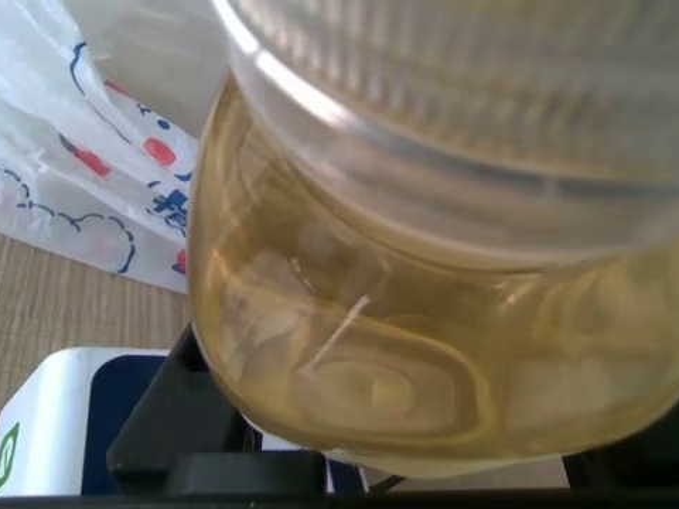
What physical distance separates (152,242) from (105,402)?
4.49 inches

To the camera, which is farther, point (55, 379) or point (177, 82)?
point (177, 82)

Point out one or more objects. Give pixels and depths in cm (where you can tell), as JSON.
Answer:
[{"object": "scanner", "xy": [71, 433], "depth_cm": 13.2}, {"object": "bottle", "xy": [470, 296]}]

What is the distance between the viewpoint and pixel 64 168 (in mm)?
222

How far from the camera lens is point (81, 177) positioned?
22.4 cm

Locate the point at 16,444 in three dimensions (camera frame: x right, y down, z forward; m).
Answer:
(-0.097, 0.057, 0.141)

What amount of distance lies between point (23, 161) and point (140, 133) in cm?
6.5

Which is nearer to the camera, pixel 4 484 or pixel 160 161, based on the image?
pixel 4 484

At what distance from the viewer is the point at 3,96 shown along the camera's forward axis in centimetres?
21.6

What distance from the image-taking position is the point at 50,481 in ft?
0.40

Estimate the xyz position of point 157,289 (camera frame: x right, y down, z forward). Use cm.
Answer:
(-9.7, 1.8, 25.0)

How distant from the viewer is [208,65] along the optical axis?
1.110ft

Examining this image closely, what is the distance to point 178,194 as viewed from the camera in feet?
0.71

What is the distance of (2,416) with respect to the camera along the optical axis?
161mm

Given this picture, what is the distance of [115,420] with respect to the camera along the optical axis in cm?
14.2

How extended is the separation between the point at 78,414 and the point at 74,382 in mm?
11

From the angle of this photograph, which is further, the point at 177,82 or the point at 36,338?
the point at 177,82

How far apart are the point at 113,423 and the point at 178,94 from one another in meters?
0.26
